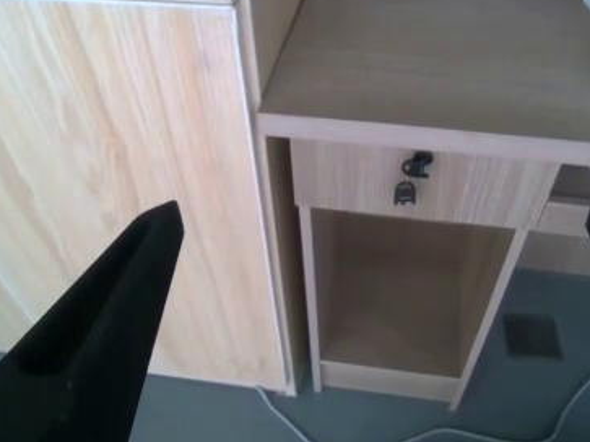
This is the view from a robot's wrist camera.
Less than 0.5 m between the lens and pixel (192,426)? Answer: No.
Estimate how far pixel (555,436) lies from pixel (254,353) in the physical scene. In metres, please. Answer: 0.615
In terms of depth, which comes first from the camera: pixel (254,353) or pixel (122,122)? Answer: pixel (122,122)
Need depth of pixel (374,114) from the camera. In metres, please. Answer: 0.555
distance camera pixel (260,405)
In metres, please. Answer: 1.109
Need depth of pixel (247,377) from the camera. In metres, please. Answer: 1.045
I'd like the distance from the camera to pixel (555,436). In metres, please. Answer: 0.999
